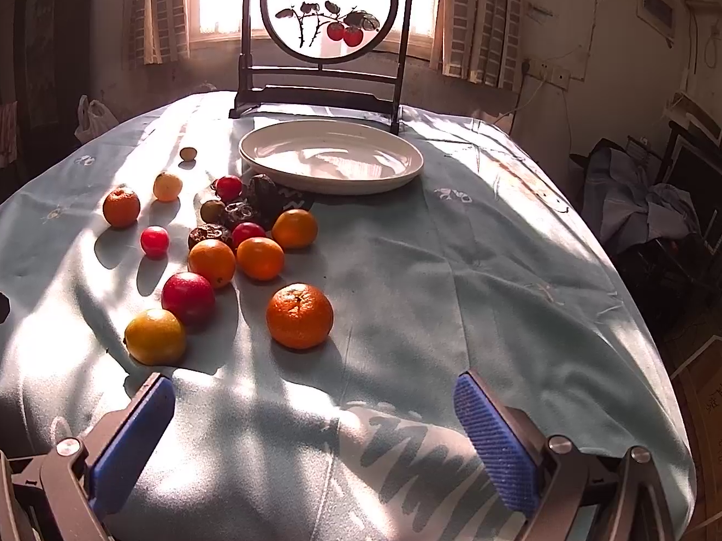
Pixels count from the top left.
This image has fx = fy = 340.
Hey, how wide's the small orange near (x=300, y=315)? About 4.4 cm, judging by the image.
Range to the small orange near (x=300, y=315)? Depth: 21.3 cm.
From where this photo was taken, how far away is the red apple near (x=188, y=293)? About 22.2 cm.
